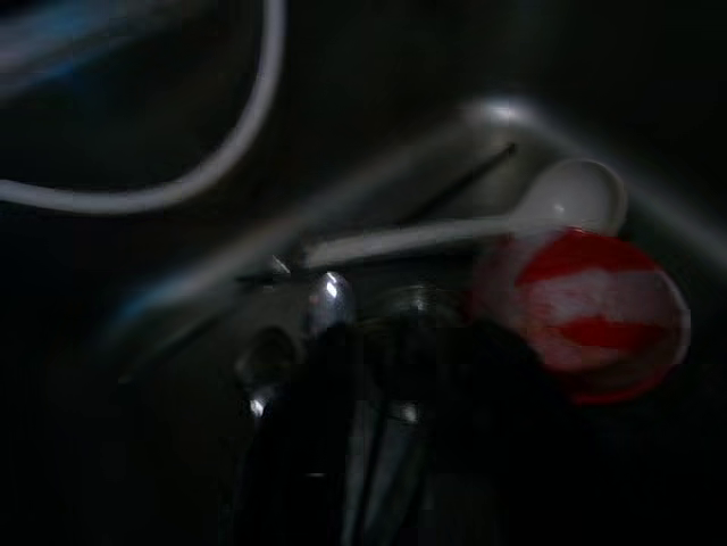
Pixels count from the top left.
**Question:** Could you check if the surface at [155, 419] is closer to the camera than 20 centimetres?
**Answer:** no

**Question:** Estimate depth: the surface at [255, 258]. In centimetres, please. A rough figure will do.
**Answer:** roughly 34 centimetres

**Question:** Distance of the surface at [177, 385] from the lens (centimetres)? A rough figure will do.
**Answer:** roughly 30 centimetres

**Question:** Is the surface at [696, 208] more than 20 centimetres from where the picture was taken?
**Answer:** yes

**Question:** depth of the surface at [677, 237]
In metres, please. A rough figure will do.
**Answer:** roughly 0.31 metres

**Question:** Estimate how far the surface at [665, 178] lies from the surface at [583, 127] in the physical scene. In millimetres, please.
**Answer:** roughly 67 millimetres

